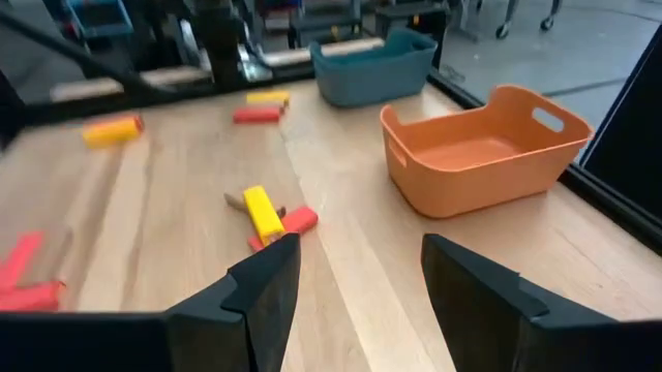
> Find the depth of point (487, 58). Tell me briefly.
Estimated at 292.1 centimetres.
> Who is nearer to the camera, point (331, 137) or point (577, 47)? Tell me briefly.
The nearer one is point (331, 137).
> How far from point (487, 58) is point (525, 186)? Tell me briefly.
303.3 centimetres or so.
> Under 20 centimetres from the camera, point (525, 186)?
No.
